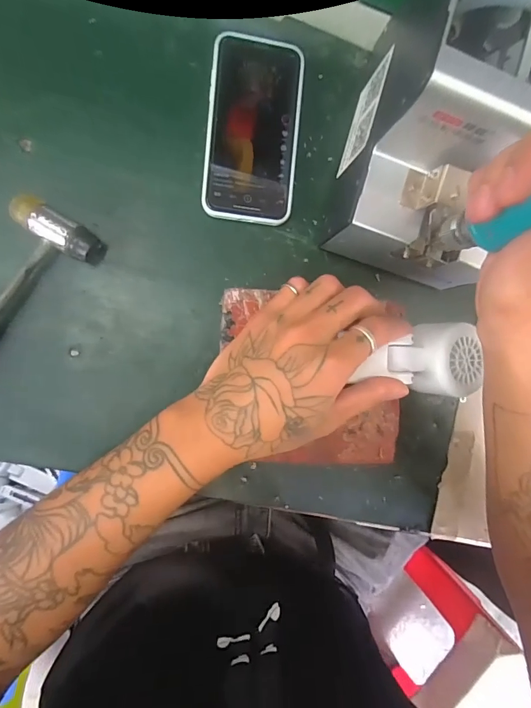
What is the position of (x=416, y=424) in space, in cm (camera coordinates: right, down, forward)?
(13.9, 6.5, 37.3)

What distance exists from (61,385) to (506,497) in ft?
1.099

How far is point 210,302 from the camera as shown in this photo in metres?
0.339

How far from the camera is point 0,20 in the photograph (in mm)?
306

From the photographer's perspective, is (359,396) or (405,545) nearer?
(359,396)

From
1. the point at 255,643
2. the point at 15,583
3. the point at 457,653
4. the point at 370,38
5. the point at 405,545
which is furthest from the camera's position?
the point at 457,653

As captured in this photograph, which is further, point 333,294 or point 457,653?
point 457,653

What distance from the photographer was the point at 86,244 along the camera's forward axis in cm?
30.0

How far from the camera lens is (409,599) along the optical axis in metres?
1.176

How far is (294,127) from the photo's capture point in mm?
337

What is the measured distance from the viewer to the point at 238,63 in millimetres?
326

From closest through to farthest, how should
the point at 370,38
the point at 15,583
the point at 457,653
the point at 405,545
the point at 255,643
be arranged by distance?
the point at 15,583 → the point at 255,643 → the point at 370,38 → the point at 405,545 → the point at 457,653

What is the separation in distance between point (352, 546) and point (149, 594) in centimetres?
24.5

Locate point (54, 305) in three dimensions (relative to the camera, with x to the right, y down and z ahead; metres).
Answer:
(-0.165, -0.038, 0.317)

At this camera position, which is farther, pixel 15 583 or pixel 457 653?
pixel 457 653

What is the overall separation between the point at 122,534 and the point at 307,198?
0.294m

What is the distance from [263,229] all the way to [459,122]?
0.528ft

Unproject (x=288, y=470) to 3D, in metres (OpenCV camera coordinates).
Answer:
(0.020, 0.102, 0.353)

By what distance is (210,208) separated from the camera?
0.331 meters

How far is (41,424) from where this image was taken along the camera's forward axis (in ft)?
1.033

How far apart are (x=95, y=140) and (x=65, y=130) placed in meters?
0.023

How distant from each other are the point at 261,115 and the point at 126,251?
157 millimetres

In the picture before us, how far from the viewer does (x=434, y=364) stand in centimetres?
30.5
